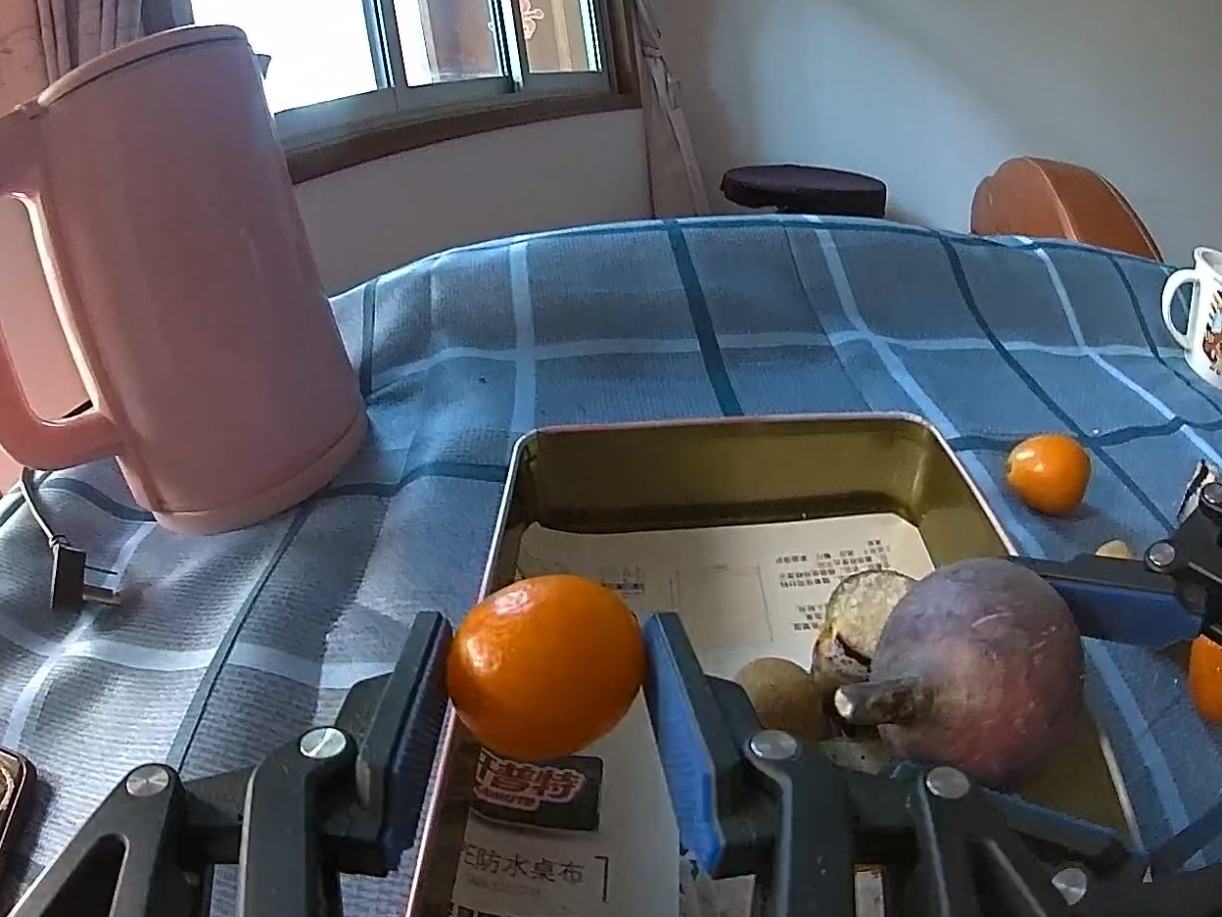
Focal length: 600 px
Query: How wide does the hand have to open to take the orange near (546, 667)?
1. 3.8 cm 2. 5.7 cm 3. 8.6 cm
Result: 1
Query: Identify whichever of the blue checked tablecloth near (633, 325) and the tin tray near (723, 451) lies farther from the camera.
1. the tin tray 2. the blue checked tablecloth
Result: 2
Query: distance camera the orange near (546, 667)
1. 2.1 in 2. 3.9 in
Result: 2
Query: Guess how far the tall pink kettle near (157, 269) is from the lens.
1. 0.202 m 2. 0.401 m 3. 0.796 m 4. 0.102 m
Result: 1
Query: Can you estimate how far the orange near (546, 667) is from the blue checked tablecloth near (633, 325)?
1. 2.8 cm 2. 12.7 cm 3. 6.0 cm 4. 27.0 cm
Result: 4
